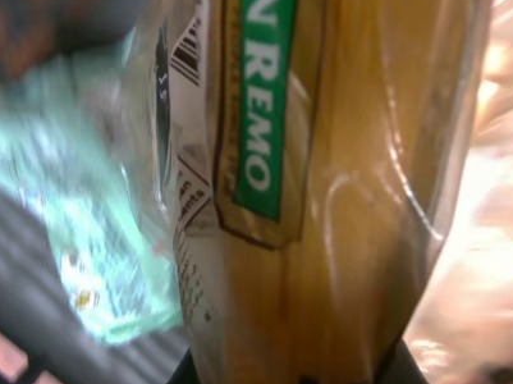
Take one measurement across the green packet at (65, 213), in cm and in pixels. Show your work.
True size ≈ 12.3 cm
Edge pixels: (31, 74), (97, 338)
Size in pixels = √((97 - 31)² + (338 - 74)²) = 272 px
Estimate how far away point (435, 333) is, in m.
0.18
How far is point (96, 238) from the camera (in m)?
0.18
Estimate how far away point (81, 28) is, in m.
0.16
